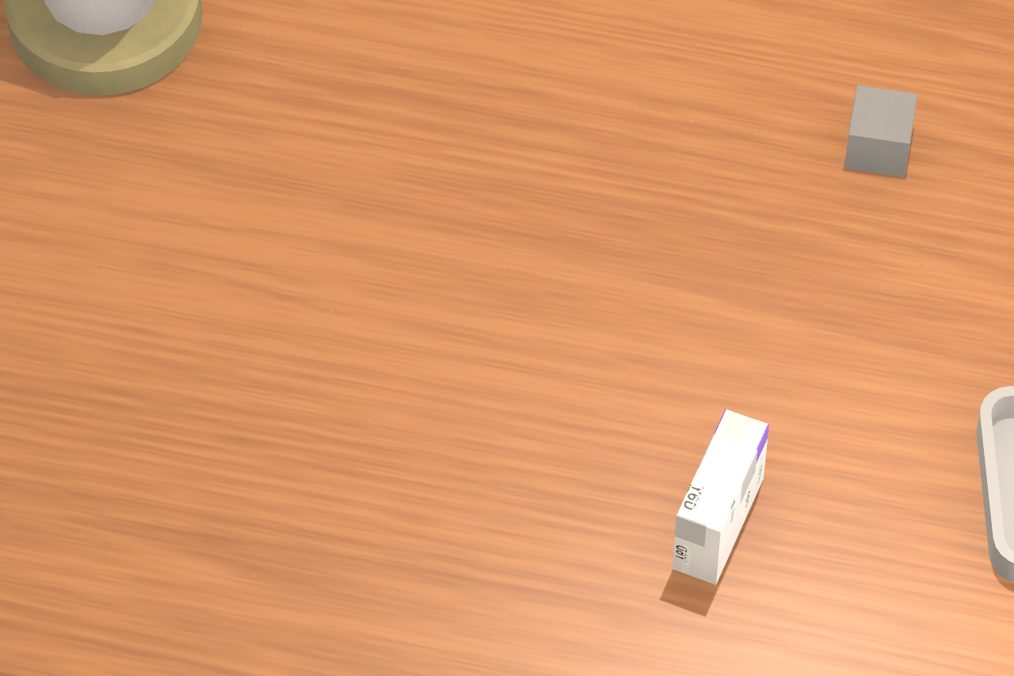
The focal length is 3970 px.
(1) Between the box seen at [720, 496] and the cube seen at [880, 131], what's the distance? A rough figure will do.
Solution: 0.3 meters
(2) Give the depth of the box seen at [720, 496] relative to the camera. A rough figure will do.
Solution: 2.4 meters
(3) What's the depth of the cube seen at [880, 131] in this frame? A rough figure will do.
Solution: 2.6 meters
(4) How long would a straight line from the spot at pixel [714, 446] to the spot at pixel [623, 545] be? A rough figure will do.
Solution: 0.1 meters
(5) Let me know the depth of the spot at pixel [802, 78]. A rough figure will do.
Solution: 2.7 meters
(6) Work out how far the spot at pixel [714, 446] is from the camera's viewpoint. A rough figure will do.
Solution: 2.4 meters
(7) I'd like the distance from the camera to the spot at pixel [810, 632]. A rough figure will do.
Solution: 2.4 meters
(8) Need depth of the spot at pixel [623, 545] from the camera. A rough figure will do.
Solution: 2.5 meters
